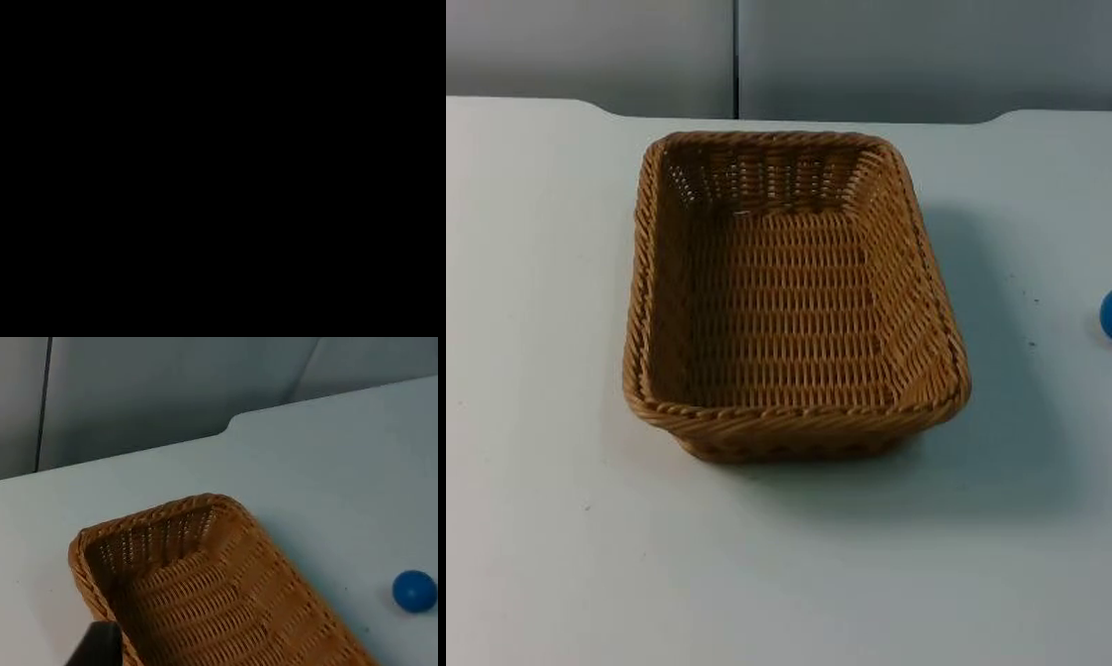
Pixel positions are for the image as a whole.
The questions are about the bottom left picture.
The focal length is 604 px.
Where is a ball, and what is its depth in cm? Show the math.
Position in the image: (414, 591)
Endpoints: (415, 569), (415, 613)
Apparent size = 613 - 569 = 44 px
True size ≈ 4.5 cm
Distance from the camera = focal length * true size / apparent size = 604 * 4.5 / 44 = 61.8 cm
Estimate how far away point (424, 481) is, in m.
0.82
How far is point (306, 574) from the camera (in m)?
0.66
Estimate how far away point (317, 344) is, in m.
0.85
